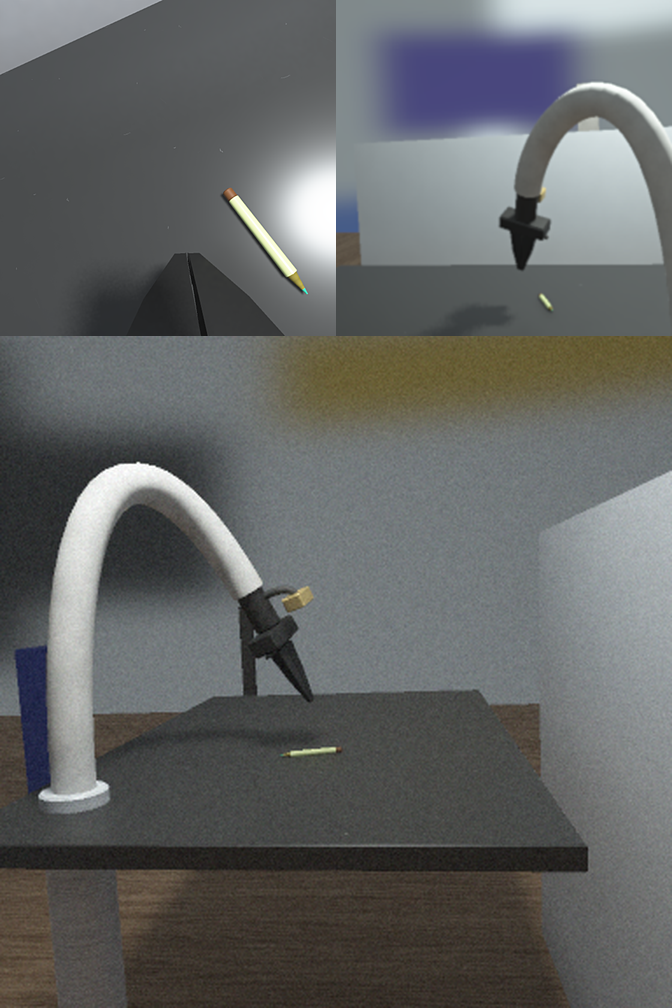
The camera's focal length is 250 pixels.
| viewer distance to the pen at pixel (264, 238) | 216 mm |
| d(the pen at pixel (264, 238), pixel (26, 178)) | 299 mm |
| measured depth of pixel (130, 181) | 282 mm |
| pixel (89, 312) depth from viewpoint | 250 mm |
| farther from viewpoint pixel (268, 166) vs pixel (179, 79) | pixel (179, 79) |
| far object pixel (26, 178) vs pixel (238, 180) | pixel (26, 178) |
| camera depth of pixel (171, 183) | 267 mm |
